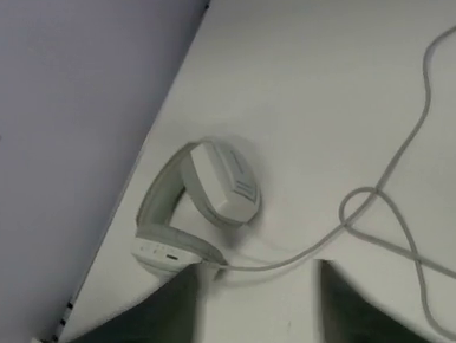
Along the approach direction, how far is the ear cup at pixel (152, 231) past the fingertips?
That'd be 24.0 cm.
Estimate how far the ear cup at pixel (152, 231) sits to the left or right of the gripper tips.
I'd say 13.1 cm to the left.
